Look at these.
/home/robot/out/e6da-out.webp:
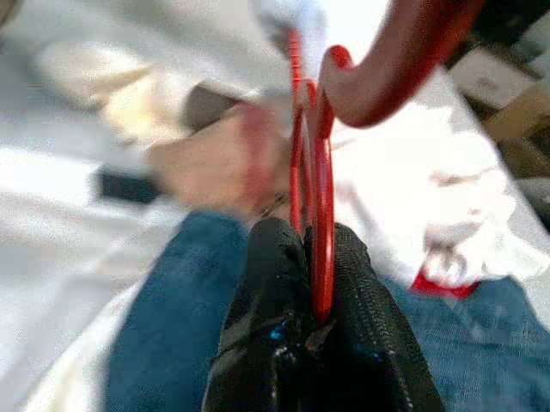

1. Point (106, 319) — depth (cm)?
20.3 cm
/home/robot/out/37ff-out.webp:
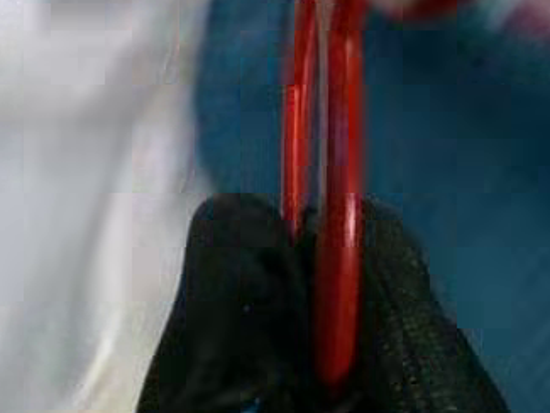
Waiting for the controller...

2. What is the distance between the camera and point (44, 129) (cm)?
23.9 cm
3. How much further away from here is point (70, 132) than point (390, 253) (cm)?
16.6 cm
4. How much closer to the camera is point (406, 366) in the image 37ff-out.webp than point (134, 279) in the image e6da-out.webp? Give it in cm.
14.3 cm
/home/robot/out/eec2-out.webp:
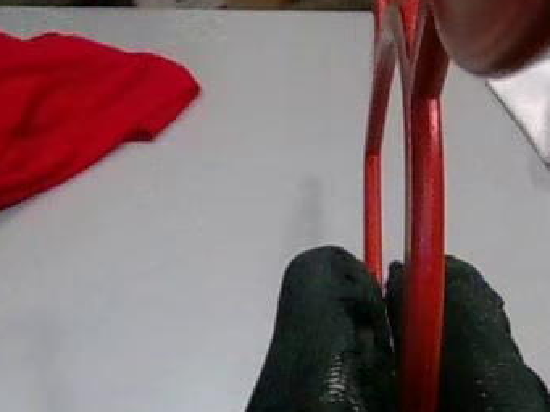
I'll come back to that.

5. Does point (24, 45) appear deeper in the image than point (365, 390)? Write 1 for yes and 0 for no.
1
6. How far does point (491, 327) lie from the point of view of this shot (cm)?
7.2 cm
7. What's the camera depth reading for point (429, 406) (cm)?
6.4 cm
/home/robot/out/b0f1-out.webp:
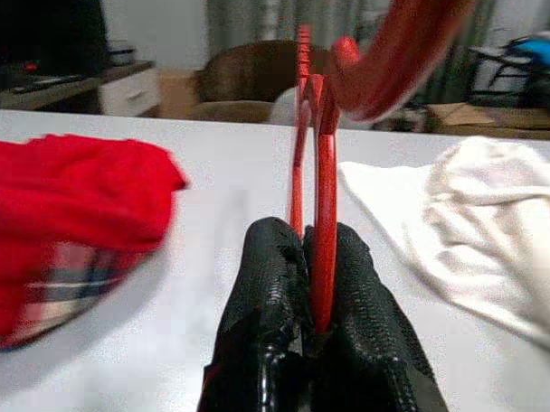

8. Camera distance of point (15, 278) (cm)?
20.8 cm
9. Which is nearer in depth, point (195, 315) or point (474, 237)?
point (195, 315)
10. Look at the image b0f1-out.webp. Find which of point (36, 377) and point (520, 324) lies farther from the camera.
point (520, 324)
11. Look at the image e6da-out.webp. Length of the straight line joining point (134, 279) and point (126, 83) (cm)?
15.8 cm
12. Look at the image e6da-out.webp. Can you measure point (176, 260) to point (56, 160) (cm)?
12.9 cm
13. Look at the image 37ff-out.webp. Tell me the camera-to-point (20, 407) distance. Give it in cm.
20.9 cm
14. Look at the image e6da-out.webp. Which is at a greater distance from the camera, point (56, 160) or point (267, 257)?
point (56, 160)
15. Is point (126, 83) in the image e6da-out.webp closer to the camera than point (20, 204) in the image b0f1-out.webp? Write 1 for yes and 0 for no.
0
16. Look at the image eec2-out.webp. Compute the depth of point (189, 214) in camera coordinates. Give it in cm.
39.2 cm
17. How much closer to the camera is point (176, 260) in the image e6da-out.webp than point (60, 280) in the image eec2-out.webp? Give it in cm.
16.2 cm
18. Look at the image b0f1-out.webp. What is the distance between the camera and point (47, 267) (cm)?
21.6 cm
